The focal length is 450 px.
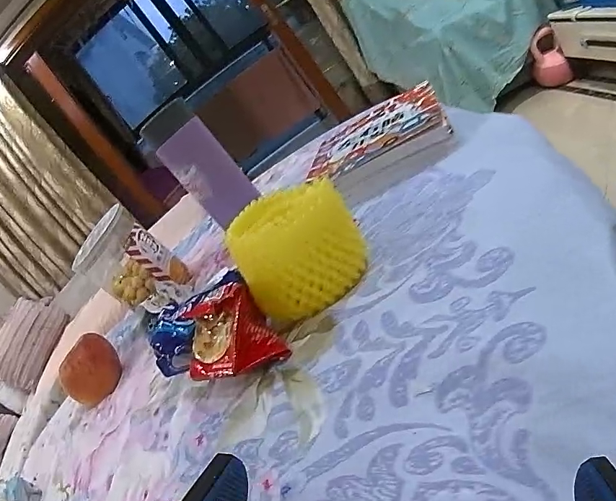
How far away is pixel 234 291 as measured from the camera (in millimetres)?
298

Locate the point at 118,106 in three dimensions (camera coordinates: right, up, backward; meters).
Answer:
(-1.796, 1.379, -3.732)

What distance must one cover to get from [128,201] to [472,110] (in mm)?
2198

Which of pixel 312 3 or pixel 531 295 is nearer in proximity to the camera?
pixel 531 295

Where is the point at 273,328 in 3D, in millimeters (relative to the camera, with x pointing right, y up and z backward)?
(-25, -54, -311)

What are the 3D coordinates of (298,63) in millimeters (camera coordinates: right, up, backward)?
(-111, 1189, -2655)

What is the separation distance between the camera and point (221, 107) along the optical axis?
378.3cm

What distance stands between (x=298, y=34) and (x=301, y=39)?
43 millimetres

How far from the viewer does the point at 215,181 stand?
496 millimetres

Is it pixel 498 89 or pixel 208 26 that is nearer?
pixel 498 89

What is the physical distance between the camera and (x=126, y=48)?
3543 millimetres

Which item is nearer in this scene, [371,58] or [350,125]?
[350,125]

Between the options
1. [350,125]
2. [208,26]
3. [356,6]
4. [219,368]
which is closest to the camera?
[219,368]

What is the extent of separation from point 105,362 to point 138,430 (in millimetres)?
195

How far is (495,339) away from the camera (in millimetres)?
177

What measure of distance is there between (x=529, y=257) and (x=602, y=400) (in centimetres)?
9.3

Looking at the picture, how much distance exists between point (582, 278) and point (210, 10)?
4139 mm

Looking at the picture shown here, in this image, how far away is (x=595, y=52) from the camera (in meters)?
1.30

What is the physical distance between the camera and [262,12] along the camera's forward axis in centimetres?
248.8

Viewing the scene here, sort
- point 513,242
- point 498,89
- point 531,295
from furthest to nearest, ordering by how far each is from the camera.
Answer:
1. point 498,89
2. point 513,242
3. point 531,295

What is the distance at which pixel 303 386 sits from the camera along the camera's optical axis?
9.84 inches

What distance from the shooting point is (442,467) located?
0.15 m

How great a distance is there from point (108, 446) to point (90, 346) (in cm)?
16.7
